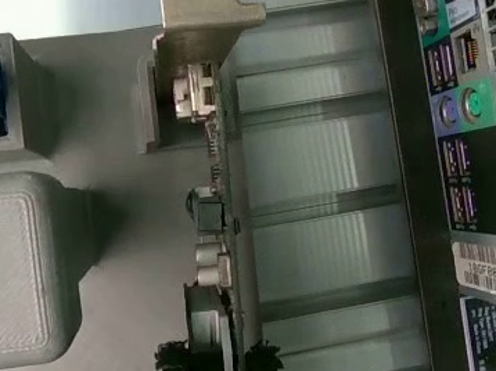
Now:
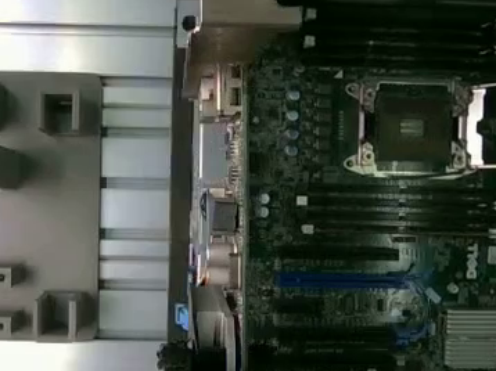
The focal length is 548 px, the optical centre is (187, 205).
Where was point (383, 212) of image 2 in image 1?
out of view
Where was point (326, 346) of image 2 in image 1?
out of view
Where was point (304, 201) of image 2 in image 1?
out of view
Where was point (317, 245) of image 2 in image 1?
out of view
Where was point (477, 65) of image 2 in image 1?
out of view
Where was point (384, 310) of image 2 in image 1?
out of view
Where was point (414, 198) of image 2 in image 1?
out of view
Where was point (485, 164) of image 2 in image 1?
out of view
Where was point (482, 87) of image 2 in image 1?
out of view
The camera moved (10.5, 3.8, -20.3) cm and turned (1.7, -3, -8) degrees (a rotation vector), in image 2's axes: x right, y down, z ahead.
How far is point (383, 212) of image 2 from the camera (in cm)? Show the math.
In image 1: out of view, so can't triangulate
Depth by eye ≈ 40.9 cm
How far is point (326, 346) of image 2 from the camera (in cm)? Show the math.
In image 1: out of view, so can't triangulate
Depth by eye ≈ 41.1 cm
